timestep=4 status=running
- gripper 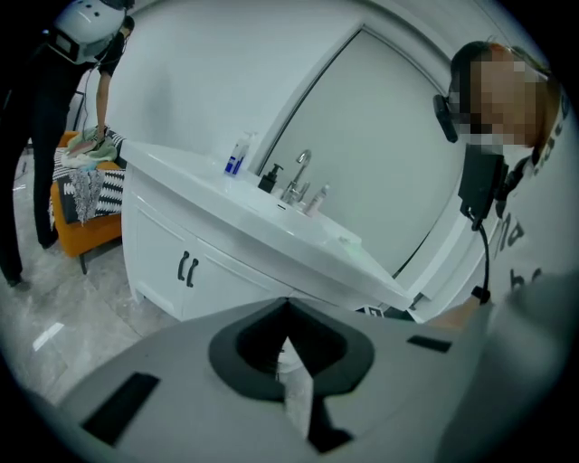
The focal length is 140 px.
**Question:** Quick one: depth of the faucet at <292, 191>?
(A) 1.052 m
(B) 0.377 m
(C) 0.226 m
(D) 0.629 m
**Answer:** D

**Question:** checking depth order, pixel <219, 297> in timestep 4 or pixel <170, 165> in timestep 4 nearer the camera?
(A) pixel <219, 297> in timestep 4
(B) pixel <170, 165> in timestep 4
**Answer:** B

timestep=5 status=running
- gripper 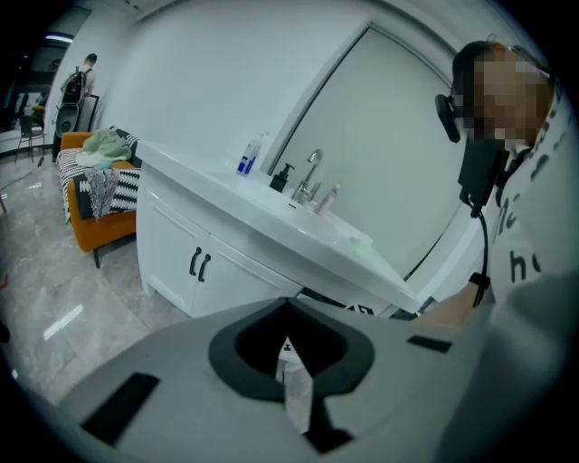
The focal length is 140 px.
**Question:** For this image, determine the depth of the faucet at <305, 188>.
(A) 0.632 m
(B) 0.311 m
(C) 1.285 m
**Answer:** A

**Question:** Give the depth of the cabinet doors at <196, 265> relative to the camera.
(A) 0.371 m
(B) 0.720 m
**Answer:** A

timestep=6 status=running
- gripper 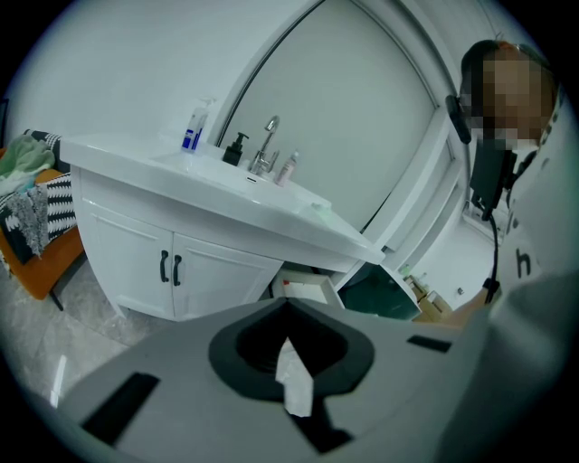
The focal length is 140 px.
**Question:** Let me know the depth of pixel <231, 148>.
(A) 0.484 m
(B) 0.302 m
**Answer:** A

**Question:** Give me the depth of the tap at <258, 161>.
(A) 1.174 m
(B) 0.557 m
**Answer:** B

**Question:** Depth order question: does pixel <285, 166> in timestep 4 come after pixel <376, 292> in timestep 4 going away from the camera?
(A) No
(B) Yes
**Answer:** B

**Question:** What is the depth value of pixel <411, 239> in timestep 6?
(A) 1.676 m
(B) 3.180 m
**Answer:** A

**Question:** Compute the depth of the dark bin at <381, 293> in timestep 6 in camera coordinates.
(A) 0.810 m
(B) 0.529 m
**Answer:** A

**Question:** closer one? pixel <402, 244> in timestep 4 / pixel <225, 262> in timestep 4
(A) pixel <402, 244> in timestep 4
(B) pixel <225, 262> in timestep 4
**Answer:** B

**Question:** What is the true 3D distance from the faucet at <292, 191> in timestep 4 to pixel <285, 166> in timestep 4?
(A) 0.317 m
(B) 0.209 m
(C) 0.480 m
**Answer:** A

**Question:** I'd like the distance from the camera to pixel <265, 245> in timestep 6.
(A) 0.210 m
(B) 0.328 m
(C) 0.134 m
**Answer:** B

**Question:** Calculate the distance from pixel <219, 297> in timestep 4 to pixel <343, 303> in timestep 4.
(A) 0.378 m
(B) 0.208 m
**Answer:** A

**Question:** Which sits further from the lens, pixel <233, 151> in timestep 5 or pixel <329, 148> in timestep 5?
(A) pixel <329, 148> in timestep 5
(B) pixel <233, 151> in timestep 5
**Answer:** A

